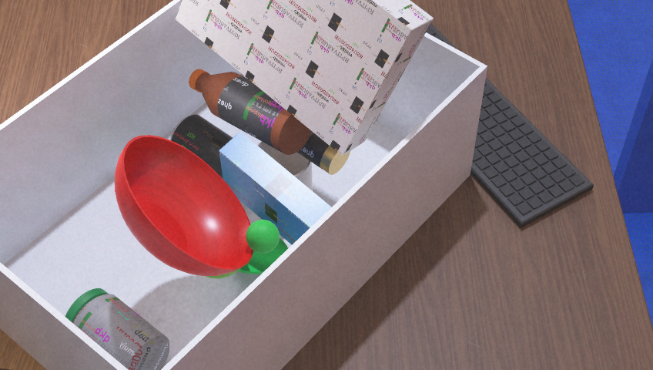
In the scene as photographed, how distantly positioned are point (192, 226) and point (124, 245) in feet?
0.608

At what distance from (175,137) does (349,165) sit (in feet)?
0.828

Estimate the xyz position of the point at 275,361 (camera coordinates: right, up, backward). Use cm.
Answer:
(-6.3, -21.6, -125.2)

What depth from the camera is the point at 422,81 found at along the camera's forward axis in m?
1.403

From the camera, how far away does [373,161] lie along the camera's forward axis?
149.0cm

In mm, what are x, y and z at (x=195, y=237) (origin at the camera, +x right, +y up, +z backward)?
(-161, -64, -1248)

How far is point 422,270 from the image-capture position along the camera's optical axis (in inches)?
54.09

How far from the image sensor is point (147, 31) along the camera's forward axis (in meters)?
1.367

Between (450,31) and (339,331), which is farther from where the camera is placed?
(450,31)

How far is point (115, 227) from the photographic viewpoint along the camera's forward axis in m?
1.419

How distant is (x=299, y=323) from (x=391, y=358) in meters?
0.133

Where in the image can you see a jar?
(119, 331)

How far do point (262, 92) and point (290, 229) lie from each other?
0.187 m

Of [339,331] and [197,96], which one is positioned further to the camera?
[197,96]

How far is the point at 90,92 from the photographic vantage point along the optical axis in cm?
134.0

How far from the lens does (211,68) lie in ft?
5.021

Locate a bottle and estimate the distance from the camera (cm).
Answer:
(250, 109), 132.8 cm

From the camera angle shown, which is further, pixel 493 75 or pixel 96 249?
pixel 493 75

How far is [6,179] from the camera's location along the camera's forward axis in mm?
1298
